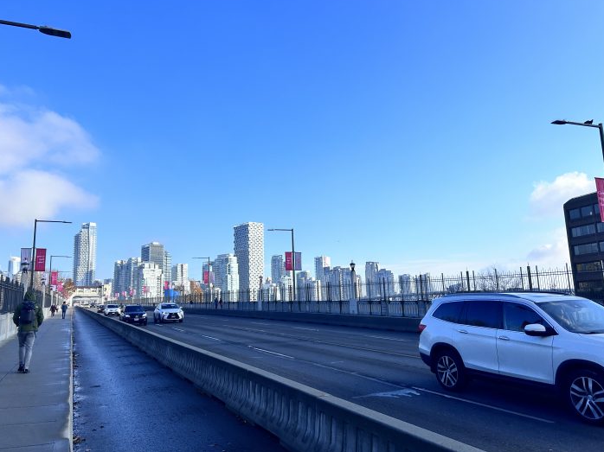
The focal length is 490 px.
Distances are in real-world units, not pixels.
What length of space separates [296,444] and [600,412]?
14.2ft

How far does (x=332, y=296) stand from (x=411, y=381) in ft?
90.9

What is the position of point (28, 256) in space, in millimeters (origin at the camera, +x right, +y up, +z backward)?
(-22431, -2507, -40105)

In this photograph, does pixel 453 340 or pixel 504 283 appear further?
pixel 504 283

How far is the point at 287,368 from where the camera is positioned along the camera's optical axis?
12869 mm

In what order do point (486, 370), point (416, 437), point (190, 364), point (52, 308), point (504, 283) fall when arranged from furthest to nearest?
point (52, 308) > point (504, 283) > point (190, 364) > point (486, 370) > point (416, 437)

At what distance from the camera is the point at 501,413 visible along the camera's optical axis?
309 inches

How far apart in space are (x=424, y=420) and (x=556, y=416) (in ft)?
6.70

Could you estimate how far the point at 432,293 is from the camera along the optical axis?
29429 mm

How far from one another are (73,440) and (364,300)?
27.6m

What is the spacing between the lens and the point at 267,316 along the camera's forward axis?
144 feet

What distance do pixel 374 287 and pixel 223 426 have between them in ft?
90.8

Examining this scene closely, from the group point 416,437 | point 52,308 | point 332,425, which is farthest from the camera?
point 52,308

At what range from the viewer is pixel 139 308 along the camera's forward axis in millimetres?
39063

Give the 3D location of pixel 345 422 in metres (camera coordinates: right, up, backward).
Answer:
(0.44, -1.98, -4.95)

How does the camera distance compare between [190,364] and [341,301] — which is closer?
[190,364]

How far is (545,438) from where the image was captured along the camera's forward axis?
647 cm

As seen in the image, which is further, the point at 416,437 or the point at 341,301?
the point at 341,301

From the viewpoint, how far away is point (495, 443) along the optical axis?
6.27 meters

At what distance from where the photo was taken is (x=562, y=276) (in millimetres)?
24148

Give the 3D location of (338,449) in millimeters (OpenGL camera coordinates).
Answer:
(374, -2283, -5009)

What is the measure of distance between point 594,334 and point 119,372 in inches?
458

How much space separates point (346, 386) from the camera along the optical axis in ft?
33.2
